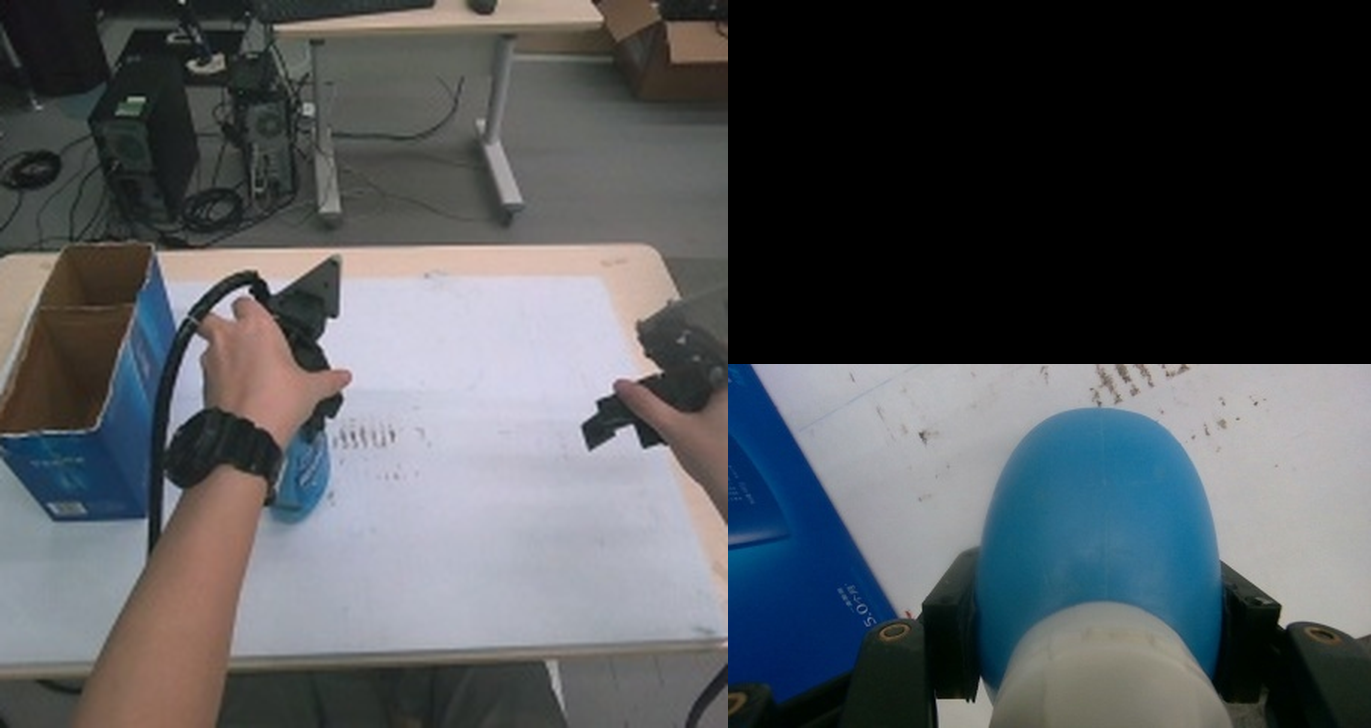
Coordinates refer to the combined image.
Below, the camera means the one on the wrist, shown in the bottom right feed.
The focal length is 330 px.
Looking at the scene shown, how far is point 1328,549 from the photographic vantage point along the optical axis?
226mm

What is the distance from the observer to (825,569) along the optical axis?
0.682 feet

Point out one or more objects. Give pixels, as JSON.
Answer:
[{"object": "blue bottle", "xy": [1100, 523]}]

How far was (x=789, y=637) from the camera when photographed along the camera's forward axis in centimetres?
17.0

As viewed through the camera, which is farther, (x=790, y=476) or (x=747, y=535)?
(x=790, y=476)

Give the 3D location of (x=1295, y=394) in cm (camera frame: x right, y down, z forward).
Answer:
(15.3, -9.4, 20.4)

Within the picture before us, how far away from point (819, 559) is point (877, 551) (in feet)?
0.132

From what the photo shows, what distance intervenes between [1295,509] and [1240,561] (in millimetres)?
50

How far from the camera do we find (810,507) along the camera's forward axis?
0.214 meters

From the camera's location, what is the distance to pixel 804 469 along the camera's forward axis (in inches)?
8.72

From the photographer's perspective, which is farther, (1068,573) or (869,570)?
(869,570)

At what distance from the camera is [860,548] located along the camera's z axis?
24.3cm

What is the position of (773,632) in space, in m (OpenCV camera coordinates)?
(-0.138, 0.043, 0.163)

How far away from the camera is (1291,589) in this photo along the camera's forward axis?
0.235m

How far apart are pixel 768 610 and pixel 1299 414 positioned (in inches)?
12.75

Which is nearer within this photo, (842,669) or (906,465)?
(842,669)

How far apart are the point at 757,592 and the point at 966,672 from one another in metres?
0.154

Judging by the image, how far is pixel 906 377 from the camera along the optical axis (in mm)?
212
